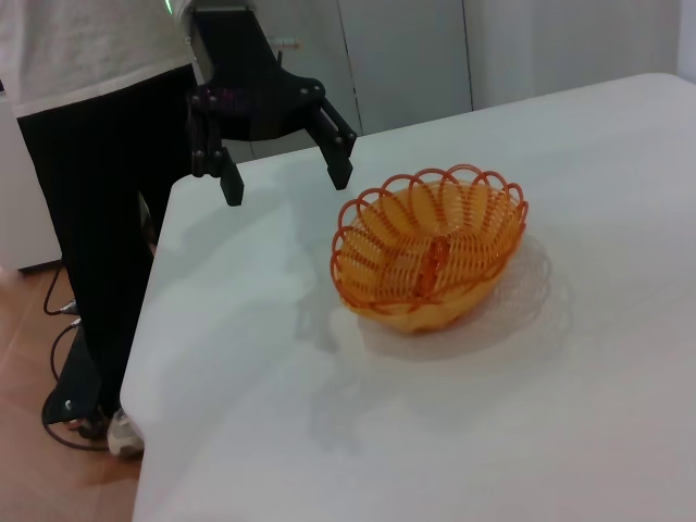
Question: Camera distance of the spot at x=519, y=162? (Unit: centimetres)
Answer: 67.6 centimetres

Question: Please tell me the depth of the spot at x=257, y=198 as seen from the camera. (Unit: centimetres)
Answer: 71.7 centimetres

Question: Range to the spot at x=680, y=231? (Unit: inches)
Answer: 20.8 inches

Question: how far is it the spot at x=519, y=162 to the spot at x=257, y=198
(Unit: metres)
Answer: 0.279 metres

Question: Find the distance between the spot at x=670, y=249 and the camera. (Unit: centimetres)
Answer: 50.9 centimetres

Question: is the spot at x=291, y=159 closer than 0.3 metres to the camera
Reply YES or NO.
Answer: NO

